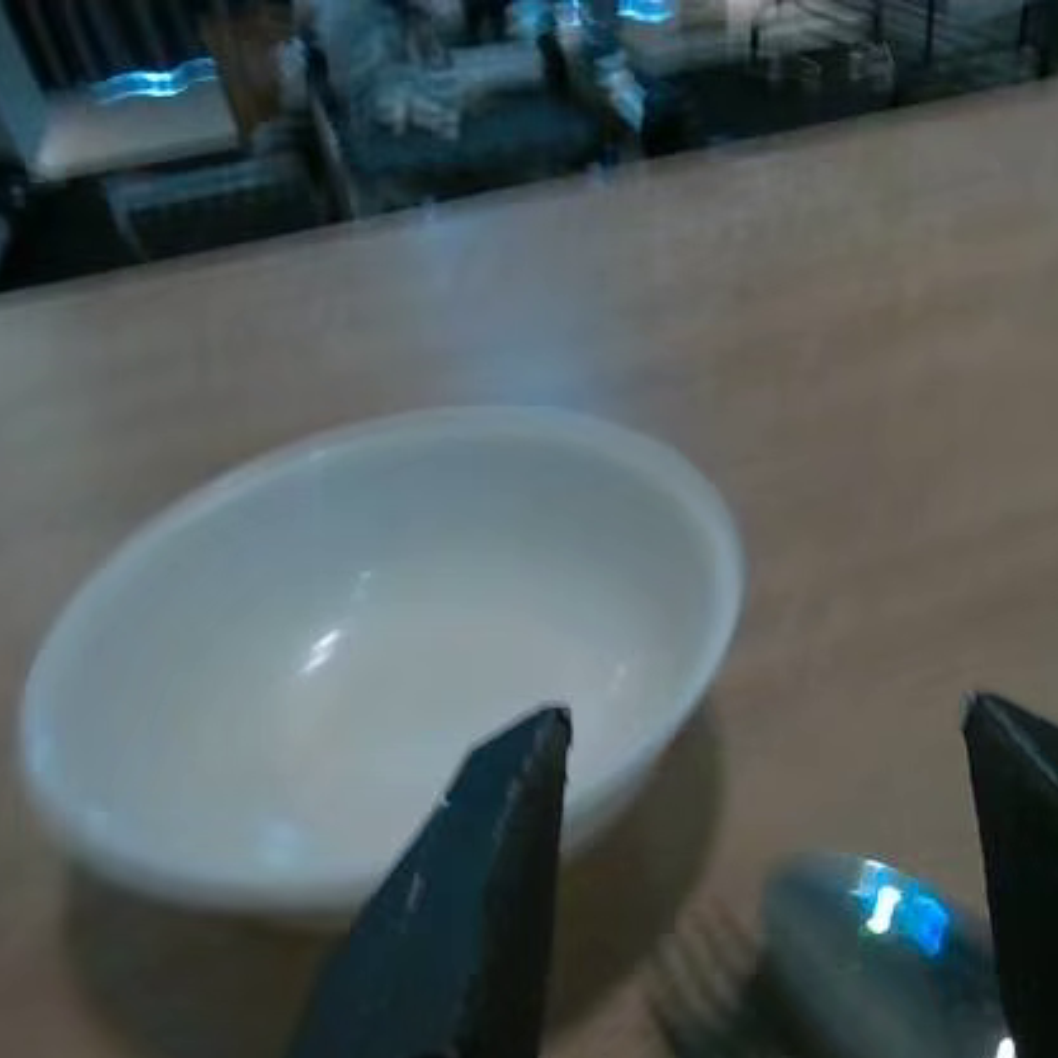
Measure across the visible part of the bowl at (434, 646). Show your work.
Real span ≈ 13.9 cm
Endpoints: (24, 759), (741, 562)
Span in the image = sqrt((741 - 24)^2 + (759 - 562)^2) = 744 px
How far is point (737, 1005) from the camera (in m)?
0.191
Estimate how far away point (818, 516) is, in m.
0.313
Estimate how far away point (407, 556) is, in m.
0.263
